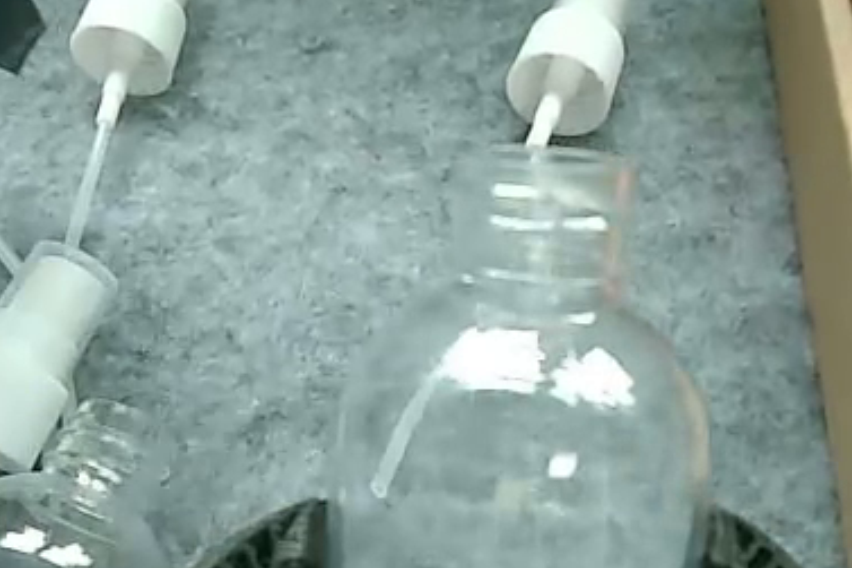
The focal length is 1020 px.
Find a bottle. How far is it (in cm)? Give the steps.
Location: (520, 469)
Endpoints: (335, 504), (689, 531)
Size in pixels = √((689 − 335)² + (531 − 504)²) = 355 px
True size ≈ 4.0 cm
Distance = focal length × true size / size in pixels = 1020 × 4.0 / 355 = 11.5 cm
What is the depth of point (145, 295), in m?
0.214
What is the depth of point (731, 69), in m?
0.236
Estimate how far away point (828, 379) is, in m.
0.185
